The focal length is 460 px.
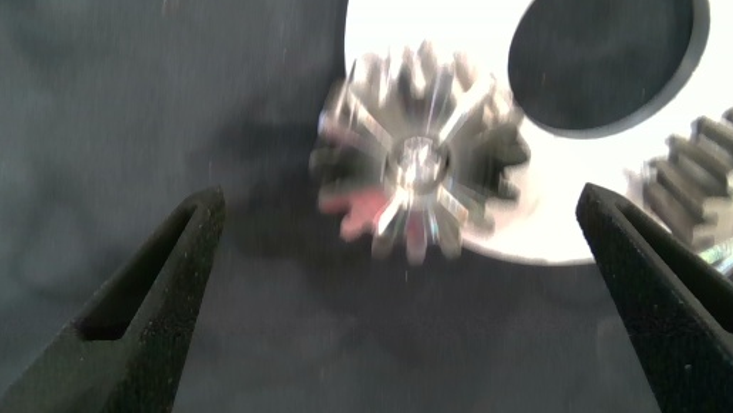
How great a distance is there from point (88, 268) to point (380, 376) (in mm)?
129

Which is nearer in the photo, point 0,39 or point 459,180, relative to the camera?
point 459,180

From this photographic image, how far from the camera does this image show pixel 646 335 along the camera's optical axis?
93 millimetres

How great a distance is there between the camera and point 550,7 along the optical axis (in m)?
0.124

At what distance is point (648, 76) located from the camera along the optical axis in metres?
0.132

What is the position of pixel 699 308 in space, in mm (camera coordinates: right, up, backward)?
(59, -18, -81)

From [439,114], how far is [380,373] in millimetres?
138

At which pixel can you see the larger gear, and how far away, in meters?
(417,168), 0.108 meters

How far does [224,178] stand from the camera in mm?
156

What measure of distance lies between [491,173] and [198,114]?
0.302ft

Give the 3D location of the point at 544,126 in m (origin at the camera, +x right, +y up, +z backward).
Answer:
(0.053, 0.024, -0.140)

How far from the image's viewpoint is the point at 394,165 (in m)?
0.108

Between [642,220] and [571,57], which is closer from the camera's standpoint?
[642,220]

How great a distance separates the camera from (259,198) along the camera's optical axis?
0.159 metres

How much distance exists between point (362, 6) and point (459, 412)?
0.180 m

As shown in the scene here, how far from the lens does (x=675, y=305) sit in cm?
8.4

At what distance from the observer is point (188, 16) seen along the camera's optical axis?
0.130 metres

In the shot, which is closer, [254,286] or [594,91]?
[594,91]
